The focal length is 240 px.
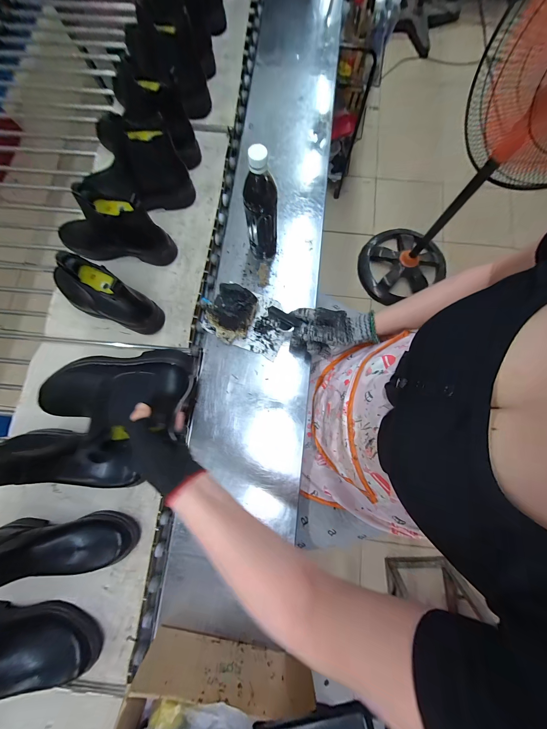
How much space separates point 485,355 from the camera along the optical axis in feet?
0.667

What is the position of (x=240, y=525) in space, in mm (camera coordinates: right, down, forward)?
(-38, 187, 282)

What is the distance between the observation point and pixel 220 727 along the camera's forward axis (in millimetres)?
298

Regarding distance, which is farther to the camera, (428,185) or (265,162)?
(428,185)

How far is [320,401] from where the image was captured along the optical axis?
19.53 inches

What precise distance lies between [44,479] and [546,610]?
0.595 m

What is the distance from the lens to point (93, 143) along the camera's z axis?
661 millimetres

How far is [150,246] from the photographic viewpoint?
0.541m

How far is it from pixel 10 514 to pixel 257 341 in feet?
1.983

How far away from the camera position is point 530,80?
62.2 centimetres

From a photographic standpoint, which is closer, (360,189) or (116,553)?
(116,553)

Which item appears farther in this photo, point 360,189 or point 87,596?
point 360,189

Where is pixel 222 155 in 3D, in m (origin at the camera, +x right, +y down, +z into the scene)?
(-0.136, -0.554, 0.641)

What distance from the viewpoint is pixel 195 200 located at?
61.0cm

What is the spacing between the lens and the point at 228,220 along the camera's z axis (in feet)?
1.849

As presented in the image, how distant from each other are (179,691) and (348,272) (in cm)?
147.8

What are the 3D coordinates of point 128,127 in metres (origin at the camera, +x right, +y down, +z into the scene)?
(-0.291, -0.474, 0.485)

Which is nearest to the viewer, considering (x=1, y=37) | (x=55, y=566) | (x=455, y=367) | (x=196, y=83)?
(x=455, y=367)

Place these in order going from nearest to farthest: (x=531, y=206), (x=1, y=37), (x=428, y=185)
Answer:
(x=1, y=37)
(x=531, y=206)
(x=428, y=185)

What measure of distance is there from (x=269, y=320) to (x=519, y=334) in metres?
0.400

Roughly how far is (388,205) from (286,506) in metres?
1.762

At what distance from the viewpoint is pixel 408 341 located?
1.251 ft

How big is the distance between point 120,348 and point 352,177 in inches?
60.07
